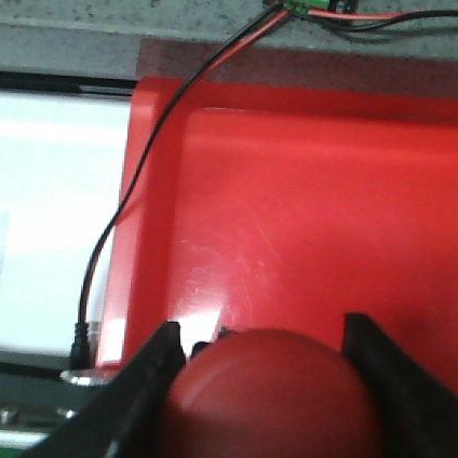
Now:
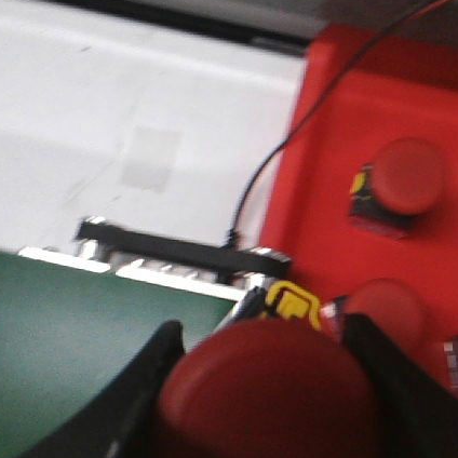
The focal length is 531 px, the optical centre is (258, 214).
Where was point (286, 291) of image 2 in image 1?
hidden
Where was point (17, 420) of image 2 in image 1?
out of view
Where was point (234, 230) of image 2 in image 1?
[83, 323]
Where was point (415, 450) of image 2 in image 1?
on the gripper
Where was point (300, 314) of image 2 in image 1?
hidden
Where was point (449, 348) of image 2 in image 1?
hidden
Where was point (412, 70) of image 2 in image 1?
[256, 103]
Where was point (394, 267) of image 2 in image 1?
hidden
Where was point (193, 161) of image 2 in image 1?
[27, 243]
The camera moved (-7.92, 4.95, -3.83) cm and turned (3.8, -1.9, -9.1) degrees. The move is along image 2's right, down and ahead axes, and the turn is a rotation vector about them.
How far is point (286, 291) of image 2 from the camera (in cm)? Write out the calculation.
Match in image 1: hidden, so can't triangulate
Depth by eye ≈ 25.4 cm
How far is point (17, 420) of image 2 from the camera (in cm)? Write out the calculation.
Match in image 1: out of view, so can't triangulate
Depth by eye ≈ 23.8 cm
